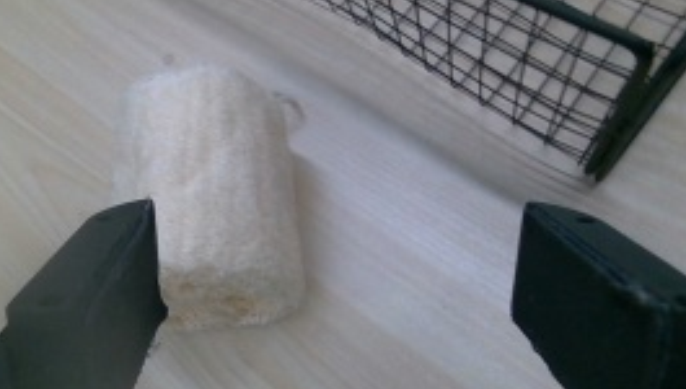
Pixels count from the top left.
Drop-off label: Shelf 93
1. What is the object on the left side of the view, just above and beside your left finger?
It looks like an off-white loofah, a rough fibrous cylinder with a small loop near its far end.
2. How far is the roll near column 216, row 195 from where the picture was taken? Report lengths in centimetres.
Looks like 16.4 centimetres.
3. depth from camera for the point at column 503, row 117
Report lengths in centimetres.
Maybe 21.6 centimetres.
4. What is the Euclidean distance between the roll near column 216, row 195 and the point at column 438, row 271? Report lengths in centimetres.
It's about 8.4 centimetres.
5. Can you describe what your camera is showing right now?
I see a pale wood-grain surface with an off-white, rough-textured cylinder that looks like a loofah lying on the left. Part of a dark wire mesh basket is visible at the top right. My two black gripper fingers show at the lower left and lower right.
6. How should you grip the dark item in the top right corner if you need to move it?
I should close my fingers on its thick rim rather than on the thin wires, which could bend.
7. I'd like the distance from the camera to the point at column 280, row 1. Report lengths in centimetres.
Maybe 25.6 centimetres.
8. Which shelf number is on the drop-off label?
Shelf 93
